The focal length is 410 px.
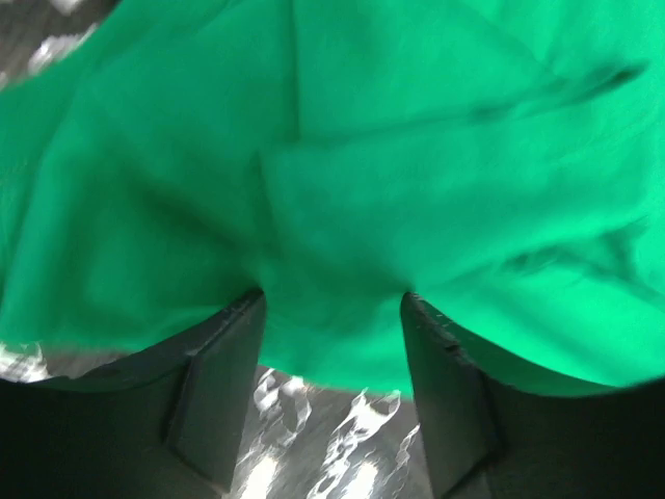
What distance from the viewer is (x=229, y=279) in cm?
14.8

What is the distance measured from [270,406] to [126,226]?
9.3 centimetres

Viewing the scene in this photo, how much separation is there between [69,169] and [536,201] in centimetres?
17.6

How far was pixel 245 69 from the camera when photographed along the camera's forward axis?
0.131 meters

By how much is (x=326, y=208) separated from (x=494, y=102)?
8.7 centimetres

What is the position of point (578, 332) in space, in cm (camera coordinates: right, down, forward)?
(11.8, 3.8, 19.5)

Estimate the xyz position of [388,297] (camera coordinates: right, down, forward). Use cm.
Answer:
(2.2, 1.8, 16.4)

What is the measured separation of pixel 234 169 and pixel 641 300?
0.205 m

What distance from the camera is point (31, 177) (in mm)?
116

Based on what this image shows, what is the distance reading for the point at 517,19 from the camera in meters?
0.167

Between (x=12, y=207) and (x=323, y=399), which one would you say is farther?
(x=323, y=399)

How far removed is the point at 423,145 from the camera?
157mm

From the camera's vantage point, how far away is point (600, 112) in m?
0.184

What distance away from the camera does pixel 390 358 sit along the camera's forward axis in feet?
0.582

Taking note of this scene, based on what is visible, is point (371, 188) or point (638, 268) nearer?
point (371, 188)

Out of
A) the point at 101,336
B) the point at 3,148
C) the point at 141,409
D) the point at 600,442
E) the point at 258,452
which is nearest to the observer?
the point at 600,442

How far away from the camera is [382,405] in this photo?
0.198 m

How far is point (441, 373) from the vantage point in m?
0.098

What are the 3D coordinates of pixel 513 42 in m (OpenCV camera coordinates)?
(0.076, -0.089, 0.169)

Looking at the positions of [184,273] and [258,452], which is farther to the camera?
[258,452]

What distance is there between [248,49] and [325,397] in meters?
0.142

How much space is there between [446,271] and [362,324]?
0.134 feet

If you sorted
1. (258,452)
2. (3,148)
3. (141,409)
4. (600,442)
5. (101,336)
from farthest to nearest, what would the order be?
(258,452), (101,336), (3,148), (141,409), (600,442)
